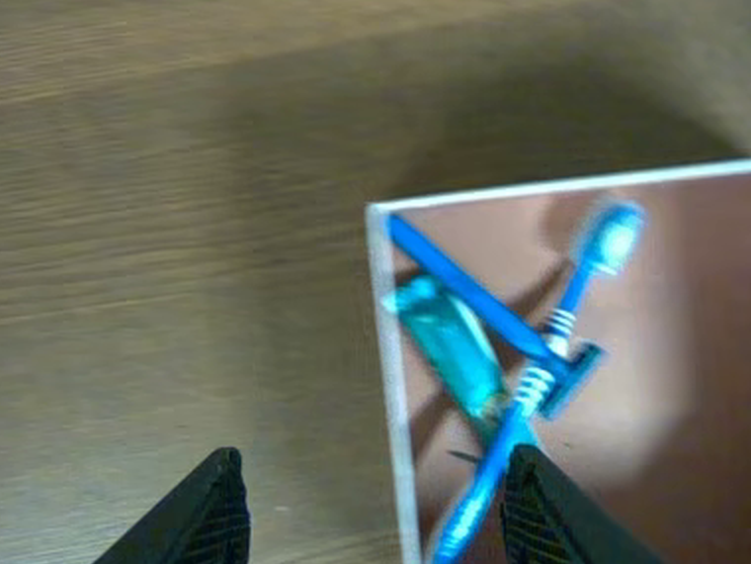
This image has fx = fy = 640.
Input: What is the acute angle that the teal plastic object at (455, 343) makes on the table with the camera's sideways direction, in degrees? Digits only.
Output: 55
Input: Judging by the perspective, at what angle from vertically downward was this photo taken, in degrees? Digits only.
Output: 4
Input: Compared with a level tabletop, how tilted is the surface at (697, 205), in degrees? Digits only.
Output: 2
